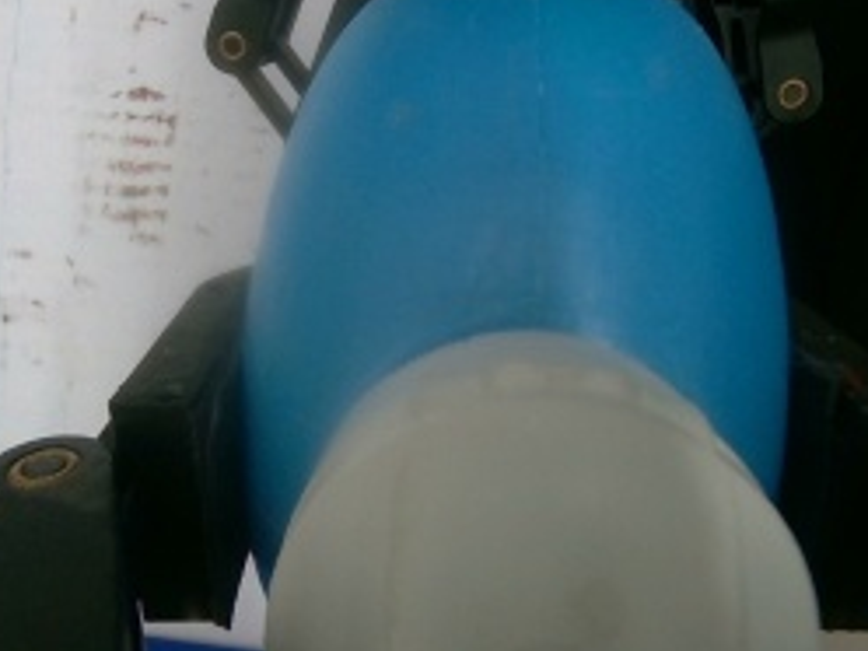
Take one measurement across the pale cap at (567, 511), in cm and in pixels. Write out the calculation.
Physical size: about 3.6 cm
Endpoints: (299, 511), (771, 511)
Size in the image = 771 - 299 = 472 px
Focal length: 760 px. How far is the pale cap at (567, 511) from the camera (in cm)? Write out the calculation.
Distance = focal length * physical size / size in the image = 760 * 3.6 / 472 = 5.8 cm
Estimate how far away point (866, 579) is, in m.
0.076
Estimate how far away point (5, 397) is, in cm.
36.3
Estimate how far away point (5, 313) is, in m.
0.359
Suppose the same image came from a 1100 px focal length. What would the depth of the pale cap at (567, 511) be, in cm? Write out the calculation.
Distance = focal length * physical size / size in the image = 1100 * 3.6 / 472 = 8.4 cm
